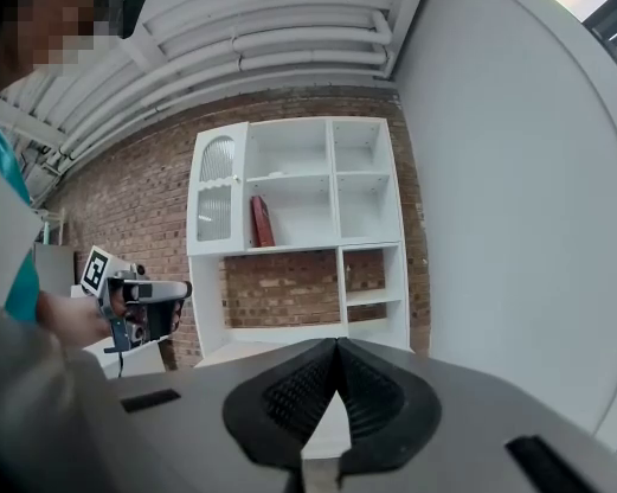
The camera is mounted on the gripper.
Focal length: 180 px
the point at (411,260) depth value - 100.9 cm
straight-line distance the point at (411,260) to the point at (195,269) - 121.5 cm
the point at (275,102) → the point at (384,111) length - 82.1 cm
